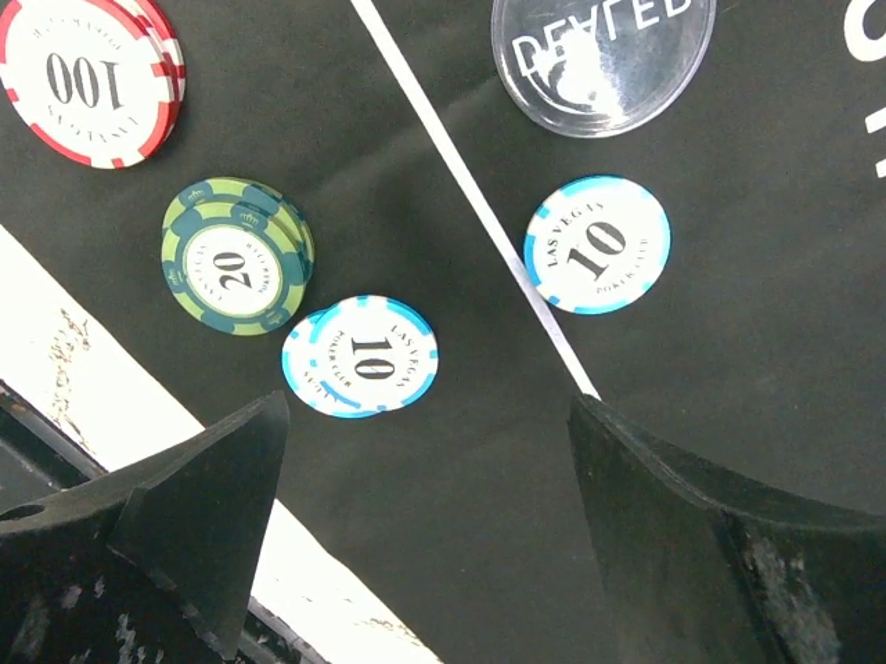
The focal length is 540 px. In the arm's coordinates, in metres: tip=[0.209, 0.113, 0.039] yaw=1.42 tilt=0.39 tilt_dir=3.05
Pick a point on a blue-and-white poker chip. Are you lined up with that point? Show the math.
Blue-and-white poker chip: at (598, 238)
Where the gripper would land: (430, 367)
Gap right in the image ~ 0.048 m
Gap up in the image ~ 0.040 m
Image right, in the arm's axes = (cos(yaw), sin(yaw)) = (cos(1.42), sin(1.42)) = (0.150, 0.989)
Image up, in the arm's axes = (-sin(yaw), cos(yaw)) = (-0.989, 0.150)
Move = gap right * image right + gap up * image up = 0.048 * (0.150, 0.989) + 0.040 * (-0.989, 0.150) = (-0.032, 0.053) m
Goal = tip + move = (0.209, 0.113) + (-0.032, 0.053) = (0.177, 0.166) m
Distance to move = sqrt((-0.032)**2 + 0.053**2) = 0.062 m
Lined up (within 0.02 m)? 0.062 >= 0.02, so no
